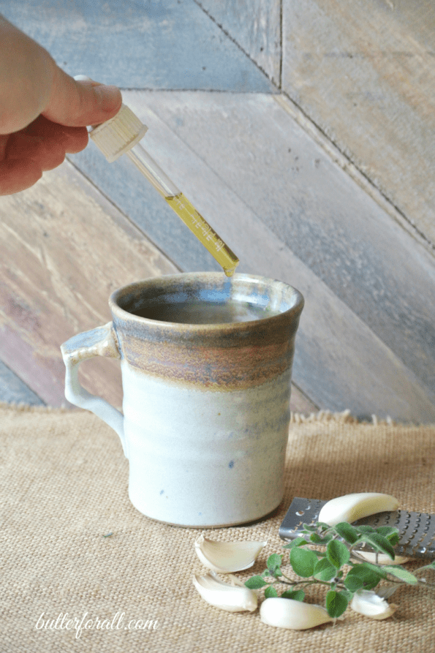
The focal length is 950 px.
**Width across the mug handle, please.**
0.027 m

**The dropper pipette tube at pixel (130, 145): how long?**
0.091 m

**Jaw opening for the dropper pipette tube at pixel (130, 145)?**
0.008 m

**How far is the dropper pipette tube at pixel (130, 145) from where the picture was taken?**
0.416 m

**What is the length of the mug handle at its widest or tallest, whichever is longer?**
0.060 m

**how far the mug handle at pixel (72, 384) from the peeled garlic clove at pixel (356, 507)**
0.140 m

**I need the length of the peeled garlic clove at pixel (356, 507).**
0.033 m

